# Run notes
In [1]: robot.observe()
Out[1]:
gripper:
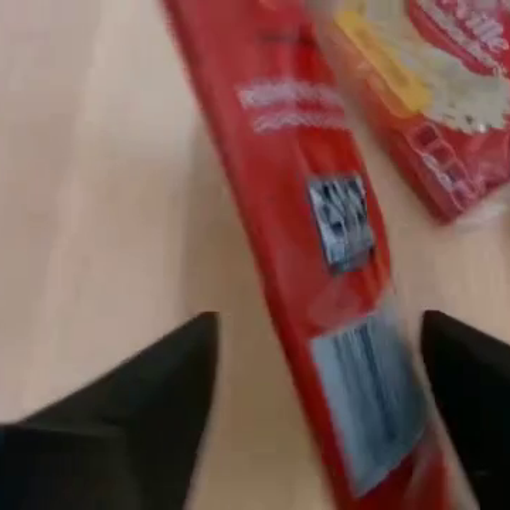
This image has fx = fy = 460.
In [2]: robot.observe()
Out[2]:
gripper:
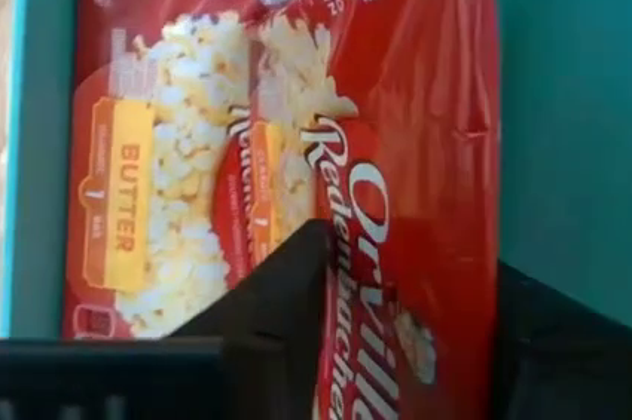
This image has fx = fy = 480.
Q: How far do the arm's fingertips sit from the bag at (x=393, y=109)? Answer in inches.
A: 1.7 in
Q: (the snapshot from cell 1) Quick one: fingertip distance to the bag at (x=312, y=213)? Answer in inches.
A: 1.5 in
